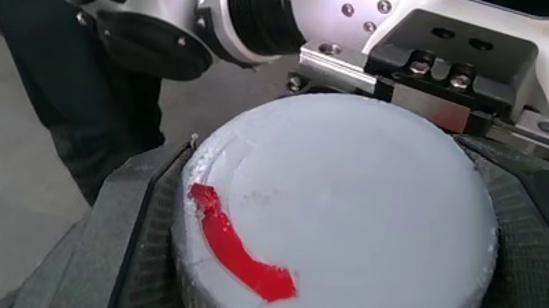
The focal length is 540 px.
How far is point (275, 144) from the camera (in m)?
0.087
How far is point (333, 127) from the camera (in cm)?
9.0
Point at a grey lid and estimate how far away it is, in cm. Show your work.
Position in the image: (337, 242)
Endpoints: (177, 215), (492, 268)
Size in pixels = √((492 - 177)² + (268 - 215)²) = 319 px
Actual size ≈ 4.5 cm
Depth = focal length · actual size / size in pixels = 540 · 4.5 / 319 = 7.6 cm
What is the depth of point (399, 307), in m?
0.068
